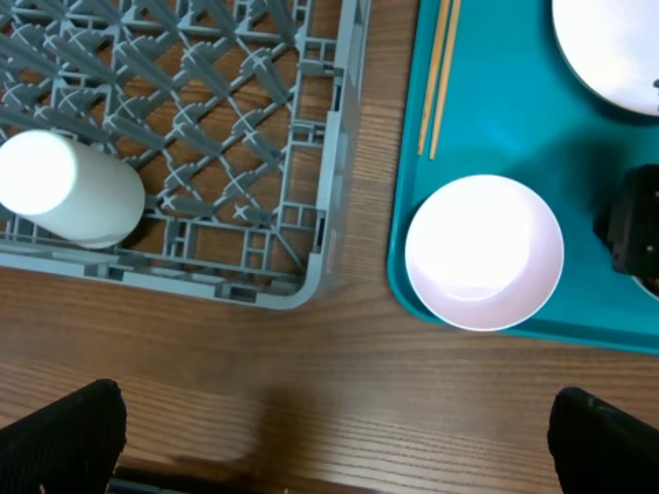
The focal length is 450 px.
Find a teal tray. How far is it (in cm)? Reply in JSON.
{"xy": [532, 131], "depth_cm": 38.3}
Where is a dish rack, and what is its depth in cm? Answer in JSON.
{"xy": [3, 77], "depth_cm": 40.3}
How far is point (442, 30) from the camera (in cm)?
38.4
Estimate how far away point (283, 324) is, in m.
0.403
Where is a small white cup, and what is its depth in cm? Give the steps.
Pixel: (65, 185)
Edge pixels: (48, 230), (85, 145)
Size in pixels = sqrt((85 - 48)^2 + (230 - 145)^2) = 93 px
Physical size: about 6.2 cm
Depth = focal length * physical size / size in pixels = 450 * 6.2 / 93 = 30.0 cm
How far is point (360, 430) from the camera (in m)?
0.399
